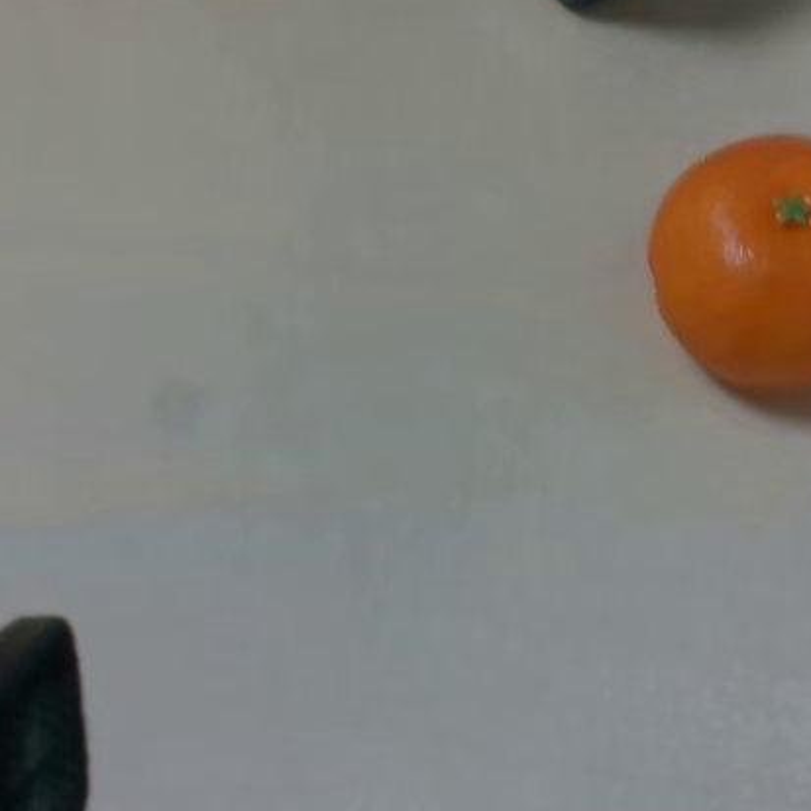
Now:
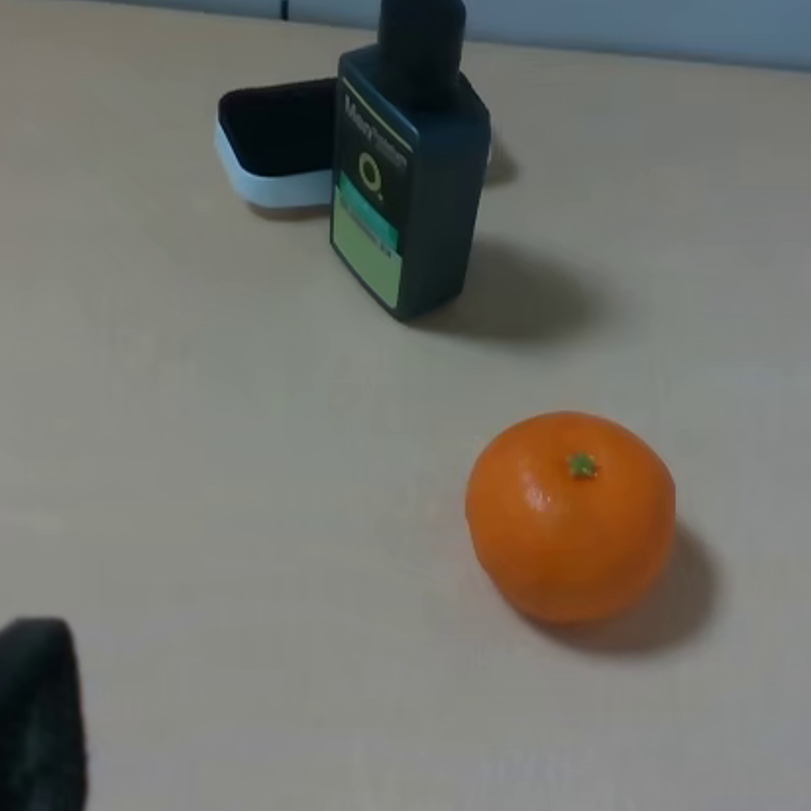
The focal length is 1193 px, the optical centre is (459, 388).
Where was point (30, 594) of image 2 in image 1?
[174, 353]
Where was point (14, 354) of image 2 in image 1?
[136, 72]
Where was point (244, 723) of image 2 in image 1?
[405, 496]
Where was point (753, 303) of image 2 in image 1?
out of view
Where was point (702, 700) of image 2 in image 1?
out of view
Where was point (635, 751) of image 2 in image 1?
out of view
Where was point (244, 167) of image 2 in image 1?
out of view
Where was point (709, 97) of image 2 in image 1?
out of view
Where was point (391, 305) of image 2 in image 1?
out of view
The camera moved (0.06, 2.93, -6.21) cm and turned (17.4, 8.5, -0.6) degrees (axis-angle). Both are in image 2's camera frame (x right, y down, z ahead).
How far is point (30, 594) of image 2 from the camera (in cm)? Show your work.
Match in image 1: (174, 353)
Lens distortion: small
With the camera's turn undone = (174, 353) rotated by (-17.4, -8.5, 0.6) degrees = (-40, 728)
Parallax in y = 728 - 594 = 134 px
Pixels from centre = 728 - 388 = 340 px
Depth = (focal length · move down - pixels from centre · move ahead) / parallax = (1193 · 2.93 - 340 · (-6.21)) / 134 = (3495.49 - (-2111.4)) / 134 = 5606.89 / 134 = 41.8 cm
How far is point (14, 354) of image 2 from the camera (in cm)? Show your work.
Match in image 1: (136, 72)
Lens distortion: small
With the camera's turn undone = (136, 72) rotated by (-17.4, -8.5, 0.6) degrees = (-48, 431)
Parallax in y = 431 - 354 = 77 px
Pixels from centre = 431 - 388 = 43 px
Depth = (focal length · move down - pixels from centre · move ahead) / parallax = (1193 · 2.93 - 43 · (-6.21)) / 77 = (3495.49 - (-267.03)) / 77 = 3762.52 / 77 = 48.9 cm
